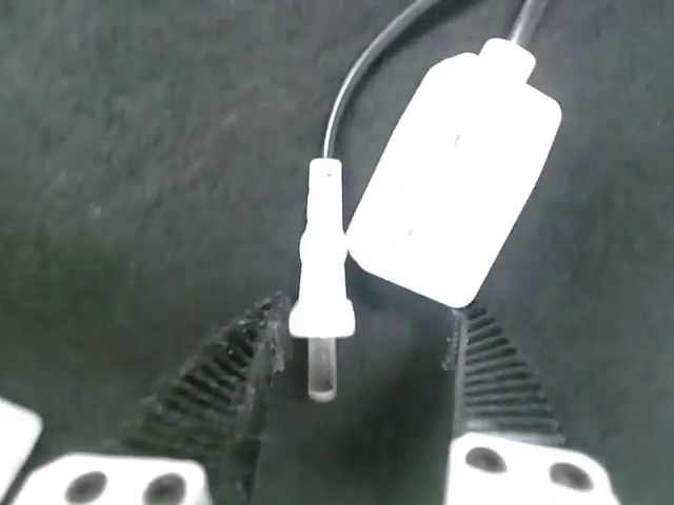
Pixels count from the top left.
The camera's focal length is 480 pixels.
When you look at this photo, can you tell me which of the two, point (657, 409) or point (167, 156), is positioned farther away from the camera that took it?
point (657, 409)
Camera-to-point (76, 444) range? In centimeters, please.
13.2 centimeters
What's the depth to the socket block seen at (453, 179)? In centimeters, please.
10.7 centimeters
Find the depth of the white plug seen at (318, 264). In centimeters, please.
10.8 centimeters
Which object lies further away from the lens, point (185, 390) or point (37, 427)?
point (37, 427)
Report the depth value at point (404, 28). In centimeters, please.
10.9 centimeters
Would you say point (448, 286) sits under 20 centimeters away from the camera? True or false?
true
